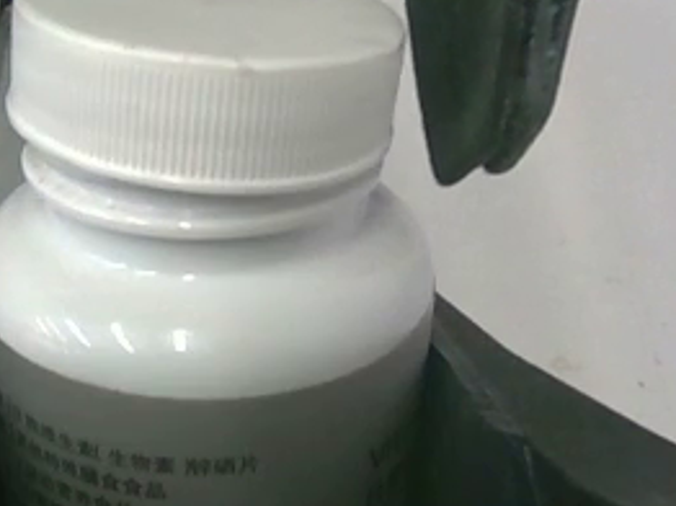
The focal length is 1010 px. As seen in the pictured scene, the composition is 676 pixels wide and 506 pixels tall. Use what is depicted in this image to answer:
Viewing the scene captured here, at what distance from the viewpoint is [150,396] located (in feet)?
0.301

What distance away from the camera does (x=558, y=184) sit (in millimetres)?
430

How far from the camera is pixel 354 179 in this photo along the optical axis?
96 millimetres

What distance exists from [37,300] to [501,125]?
0.050m

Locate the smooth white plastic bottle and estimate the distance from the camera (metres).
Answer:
(202,429), 0.094 metres

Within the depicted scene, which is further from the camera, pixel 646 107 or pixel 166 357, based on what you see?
pixel 646 107

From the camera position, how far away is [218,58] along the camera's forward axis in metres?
0.084

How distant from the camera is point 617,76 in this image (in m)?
0.457

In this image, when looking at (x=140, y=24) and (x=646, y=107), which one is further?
(x=646, y=107)

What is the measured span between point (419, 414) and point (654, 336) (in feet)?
0.978

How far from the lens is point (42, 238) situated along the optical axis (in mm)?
96

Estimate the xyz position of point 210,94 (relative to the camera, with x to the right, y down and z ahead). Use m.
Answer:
(-0.011, -0.014, 0.084)

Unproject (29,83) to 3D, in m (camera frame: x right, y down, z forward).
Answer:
(-0.029, -0.016, 0.090)

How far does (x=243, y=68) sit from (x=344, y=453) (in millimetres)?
40

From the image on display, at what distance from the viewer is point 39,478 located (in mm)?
101

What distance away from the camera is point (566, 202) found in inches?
16.77

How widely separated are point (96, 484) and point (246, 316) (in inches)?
0.90
